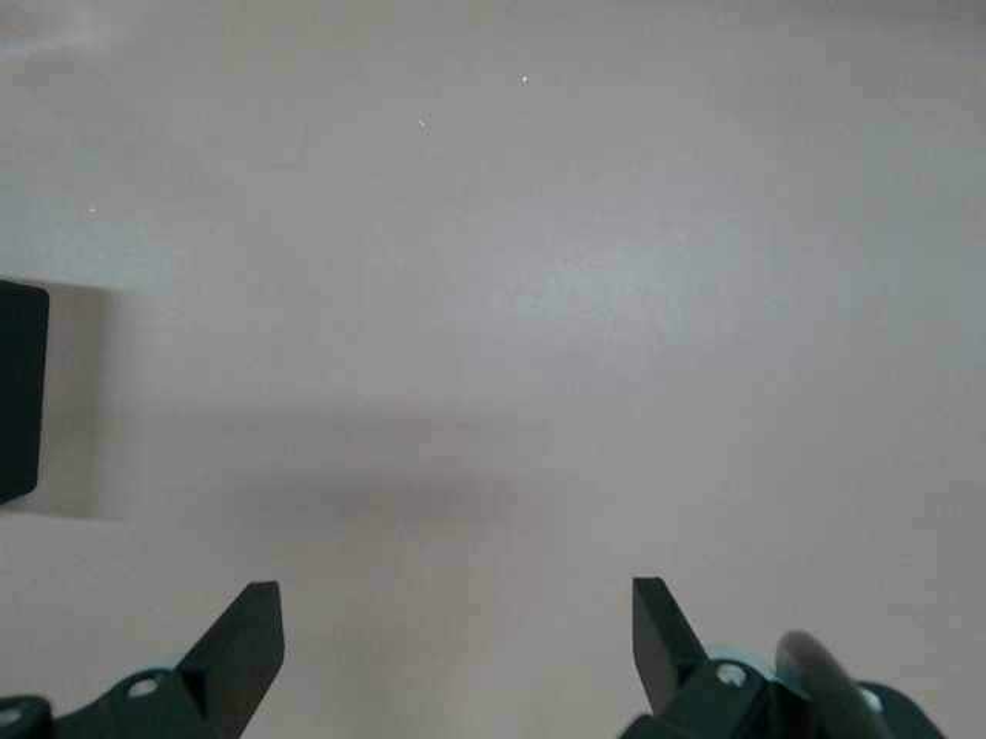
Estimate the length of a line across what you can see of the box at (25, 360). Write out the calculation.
Physical size ≈ 22.4 cm
Edge pixels: (25, 285), (25, 494)
Size in the image = 494 - 285 = 209 px
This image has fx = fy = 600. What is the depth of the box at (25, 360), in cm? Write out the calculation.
Distance from the camera = focal length * physical size / size in the image = 600 * 22.4 / 209 = 64.3 cm
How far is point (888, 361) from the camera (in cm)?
61.6
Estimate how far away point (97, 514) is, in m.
0.648
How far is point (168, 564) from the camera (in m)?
0.649
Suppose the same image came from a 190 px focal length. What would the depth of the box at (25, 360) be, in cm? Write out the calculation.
Distance from the camera = focal length * physical size / size in the image = 190 * 22.4 / 209 = 20.4 cm
